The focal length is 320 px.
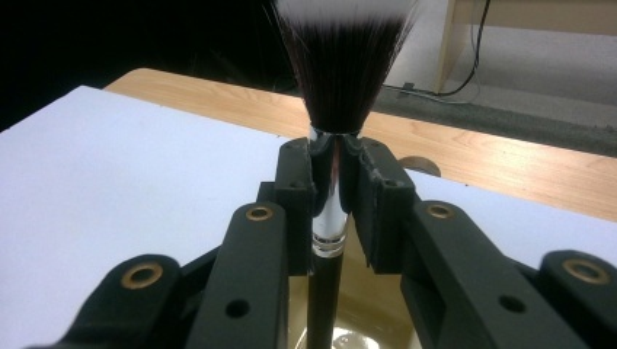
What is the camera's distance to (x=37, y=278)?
0.913 feet

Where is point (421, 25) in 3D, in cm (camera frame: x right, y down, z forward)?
(73.2, -96.2, 203.3)

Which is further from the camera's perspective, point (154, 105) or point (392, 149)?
point (154, 105)

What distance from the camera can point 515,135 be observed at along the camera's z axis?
4.198 feet

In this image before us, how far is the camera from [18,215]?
333 millimetres

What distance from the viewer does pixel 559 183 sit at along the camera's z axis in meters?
0.294

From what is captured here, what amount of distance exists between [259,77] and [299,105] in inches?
45.66

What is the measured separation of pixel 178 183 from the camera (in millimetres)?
336

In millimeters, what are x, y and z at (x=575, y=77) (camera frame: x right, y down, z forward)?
(1248, -450, 1464)

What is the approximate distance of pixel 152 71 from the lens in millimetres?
570

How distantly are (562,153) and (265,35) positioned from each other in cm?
128.9

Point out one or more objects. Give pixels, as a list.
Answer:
- makeup brush (339, 66)

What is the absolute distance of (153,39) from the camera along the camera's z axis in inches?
45.44

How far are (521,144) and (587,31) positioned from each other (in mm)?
1208

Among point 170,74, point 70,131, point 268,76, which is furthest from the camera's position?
point 268,76

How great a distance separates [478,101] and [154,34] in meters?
1.390

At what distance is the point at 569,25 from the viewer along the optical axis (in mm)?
1132

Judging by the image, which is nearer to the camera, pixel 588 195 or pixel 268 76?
pixel 588 195
